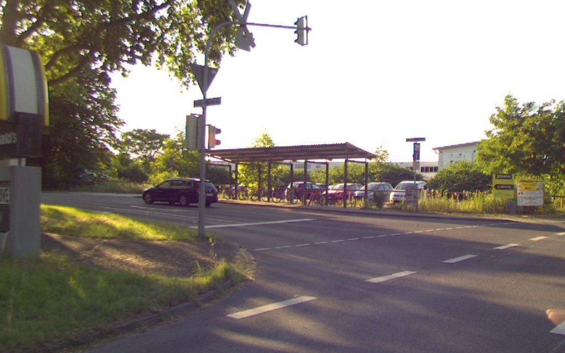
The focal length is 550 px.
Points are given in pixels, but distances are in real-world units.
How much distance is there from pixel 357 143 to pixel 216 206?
866 centimetres

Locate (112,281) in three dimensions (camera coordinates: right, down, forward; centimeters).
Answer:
(-222, 135, 753)

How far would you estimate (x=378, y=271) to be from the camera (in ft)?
31.8

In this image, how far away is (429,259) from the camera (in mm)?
11192

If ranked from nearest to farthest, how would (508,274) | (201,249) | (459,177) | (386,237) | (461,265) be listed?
1. (508,274)
2. (461,265)
3. (201,249)
4. (386,237)
5. (459,177)

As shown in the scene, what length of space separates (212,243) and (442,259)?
5294mm

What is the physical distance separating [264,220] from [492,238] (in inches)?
342

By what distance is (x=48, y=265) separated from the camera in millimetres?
8361

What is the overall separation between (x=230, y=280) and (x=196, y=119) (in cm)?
634

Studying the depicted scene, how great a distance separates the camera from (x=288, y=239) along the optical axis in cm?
1485

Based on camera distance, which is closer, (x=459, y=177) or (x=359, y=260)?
(x=359, y=260)

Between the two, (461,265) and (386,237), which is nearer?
(461,265)

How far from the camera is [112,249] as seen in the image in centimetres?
1123

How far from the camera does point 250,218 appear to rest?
70.1ft

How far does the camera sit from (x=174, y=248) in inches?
463

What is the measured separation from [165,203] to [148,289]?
2343cm

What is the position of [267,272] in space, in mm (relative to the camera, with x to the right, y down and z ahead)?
(-252, 1630, 9703)

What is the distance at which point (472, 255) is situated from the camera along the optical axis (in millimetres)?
11788

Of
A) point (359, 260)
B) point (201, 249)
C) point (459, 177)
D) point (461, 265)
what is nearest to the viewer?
point (461, 265)

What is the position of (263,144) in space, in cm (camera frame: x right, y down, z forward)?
(-134, -228, 4154)

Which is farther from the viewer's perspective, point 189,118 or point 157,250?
point 189,118

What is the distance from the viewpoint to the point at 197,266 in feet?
32.6

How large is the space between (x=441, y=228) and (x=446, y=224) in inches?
76.5
